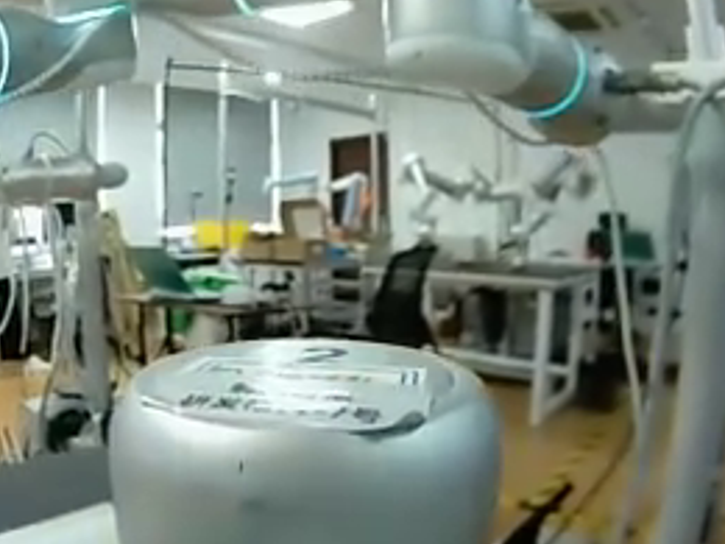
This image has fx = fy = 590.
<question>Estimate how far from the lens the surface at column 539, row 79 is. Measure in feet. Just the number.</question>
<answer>2.0</answer>
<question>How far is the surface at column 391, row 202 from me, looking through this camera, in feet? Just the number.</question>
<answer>17.3</answer>
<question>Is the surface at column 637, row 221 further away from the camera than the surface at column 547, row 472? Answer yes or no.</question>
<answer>yes</answer>
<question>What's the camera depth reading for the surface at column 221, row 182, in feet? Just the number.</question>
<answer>15.9</answer>
